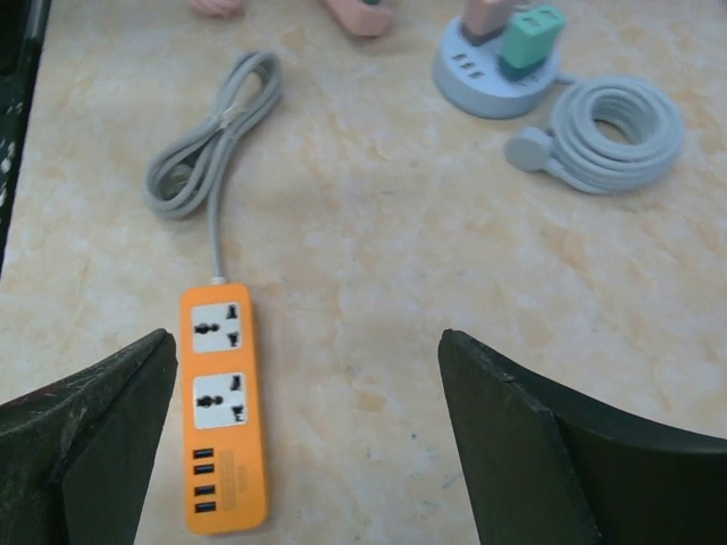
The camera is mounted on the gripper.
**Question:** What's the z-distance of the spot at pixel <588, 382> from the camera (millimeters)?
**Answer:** Roughly 377 millimeters from the viewpoint.

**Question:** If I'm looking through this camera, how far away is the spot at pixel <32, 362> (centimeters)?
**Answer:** The spot at pixel <32, 362> sits about 33.3 centimeters away.

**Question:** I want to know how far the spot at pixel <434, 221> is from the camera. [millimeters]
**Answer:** That's 415 millimeters.

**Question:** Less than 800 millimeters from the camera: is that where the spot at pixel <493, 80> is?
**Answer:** yep

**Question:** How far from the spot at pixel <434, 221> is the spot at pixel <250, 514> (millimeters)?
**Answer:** Close to 259 millimeters.

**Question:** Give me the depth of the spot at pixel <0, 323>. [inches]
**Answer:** Depth: 13.4 inches.

